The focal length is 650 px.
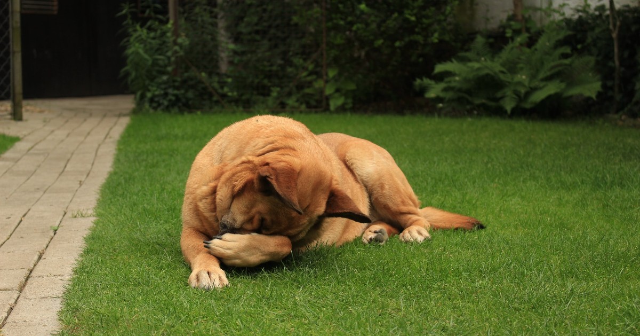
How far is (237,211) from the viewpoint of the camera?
3.44 metres

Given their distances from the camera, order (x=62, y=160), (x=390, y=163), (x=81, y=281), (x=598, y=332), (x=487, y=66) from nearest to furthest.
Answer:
(x=598, y=332), (x=81, y=281), (x=390, y=163), (x=62, y=160), (x=487, y=66)

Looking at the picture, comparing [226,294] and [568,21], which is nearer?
[226,294]

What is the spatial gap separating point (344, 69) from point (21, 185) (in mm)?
8080

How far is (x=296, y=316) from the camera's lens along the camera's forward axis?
3.15m

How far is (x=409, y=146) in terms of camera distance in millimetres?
8641

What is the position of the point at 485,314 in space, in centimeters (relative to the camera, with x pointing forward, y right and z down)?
(315, 80, 70)

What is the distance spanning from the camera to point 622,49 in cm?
1155

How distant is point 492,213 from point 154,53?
9395 millimetres

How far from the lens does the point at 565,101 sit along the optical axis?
462 inches

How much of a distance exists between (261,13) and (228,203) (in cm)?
1013

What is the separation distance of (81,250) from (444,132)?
22.5ft

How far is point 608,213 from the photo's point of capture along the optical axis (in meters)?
5.16

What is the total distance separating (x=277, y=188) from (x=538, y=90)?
9283 mm

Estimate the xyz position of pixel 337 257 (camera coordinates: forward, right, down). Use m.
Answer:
(4.07, 0.11, 0.55)

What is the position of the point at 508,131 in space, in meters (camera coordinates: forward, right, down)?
(9.98, 2.88, -0.56)

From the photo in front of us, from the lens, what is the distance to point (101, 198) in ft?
18.9

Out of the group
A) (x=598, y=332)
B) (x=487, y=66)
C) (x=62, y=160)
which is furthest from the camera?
(x=487, y=66)

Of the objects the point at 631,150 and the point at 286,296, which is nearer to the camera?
the point at 286,296

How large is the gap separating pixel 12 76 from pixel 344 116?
5823mm

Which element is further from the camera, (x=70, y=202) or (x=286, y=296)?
(x=70, y=202)

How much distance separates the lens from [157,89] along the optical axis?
505 inches

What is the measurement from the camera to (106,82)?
17266mm
